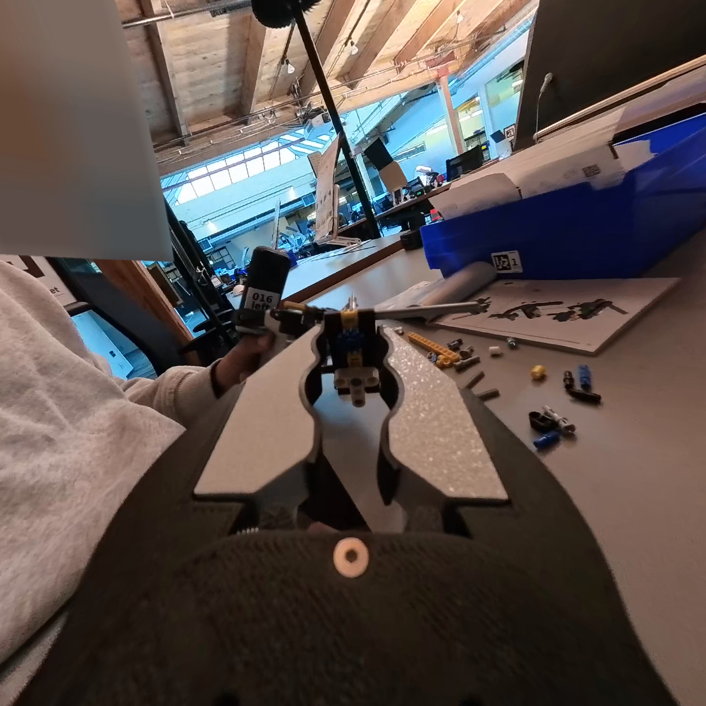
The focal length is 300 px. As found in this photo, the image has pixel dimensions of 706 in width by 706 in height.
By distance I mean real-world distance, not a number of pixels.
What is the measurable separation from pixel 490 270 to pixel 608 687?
17.03 inches

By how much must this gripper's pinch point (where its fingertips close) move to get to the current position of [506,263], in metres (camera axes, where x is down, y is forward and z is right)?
(-0.105, 0.239, 0.203)

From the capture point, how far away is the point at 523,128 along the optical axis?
486mm

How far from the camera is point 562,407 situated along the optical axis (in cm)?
19.4

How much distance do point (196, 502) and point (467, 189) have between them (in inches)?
16.78

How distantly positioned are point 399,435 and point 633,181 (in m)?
0.317

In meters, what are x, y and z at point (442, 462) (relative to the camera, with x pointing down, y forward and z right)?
(0.026, 0.070, 0.021)

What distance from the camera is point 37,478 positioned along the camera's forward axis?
0.596 ft

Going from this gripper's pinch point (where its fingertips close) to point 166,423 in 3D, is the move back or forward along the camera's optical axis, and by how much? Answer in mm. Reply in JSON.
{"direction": "forward", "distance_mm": 109}

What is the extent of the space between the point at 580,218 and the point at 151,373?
396.7 centimetres

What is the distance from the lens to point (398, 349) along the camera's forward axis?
11.3 centimetres

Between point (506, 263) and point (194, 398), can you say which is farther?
point (506, 263)

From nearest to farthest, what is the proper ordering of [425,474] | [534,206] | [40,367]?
[425,474], [40,367], [534,206]

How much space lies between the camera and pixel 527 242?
0.349 metres

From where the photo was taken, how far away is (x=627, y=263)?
0.282 metres

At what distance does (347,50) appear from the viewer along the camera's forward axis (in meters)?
4.854

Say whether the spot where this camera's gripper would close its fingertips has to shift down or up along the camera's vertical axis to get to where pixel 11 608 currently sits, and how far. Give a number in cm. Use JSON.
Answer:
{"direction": "down", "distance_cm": 12.8}

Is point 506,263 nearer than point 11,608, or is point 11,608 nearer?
point 11,608

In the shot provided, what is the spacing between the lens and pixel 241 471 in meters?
0.068

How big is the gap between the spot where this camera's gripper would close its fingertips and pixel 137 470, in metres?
0.182

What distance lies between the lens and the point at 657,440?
6.00 inches

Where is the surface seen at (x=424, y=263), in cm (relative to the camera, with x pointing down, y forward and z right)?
(-21.7, 71.6, 17.4)

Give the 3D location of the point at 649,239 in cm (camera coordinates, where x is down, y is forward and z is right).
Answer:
(-10.6, 27.7, 27.7)

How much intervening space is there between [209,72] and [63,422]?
5.825m

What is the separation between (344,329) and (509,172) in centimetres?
32.0

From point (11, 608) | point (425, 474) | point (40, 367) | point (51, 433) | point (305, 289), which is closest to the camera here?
point (425, 474)

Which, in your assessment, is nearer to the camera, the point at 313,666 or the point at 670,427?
the point at 313,666
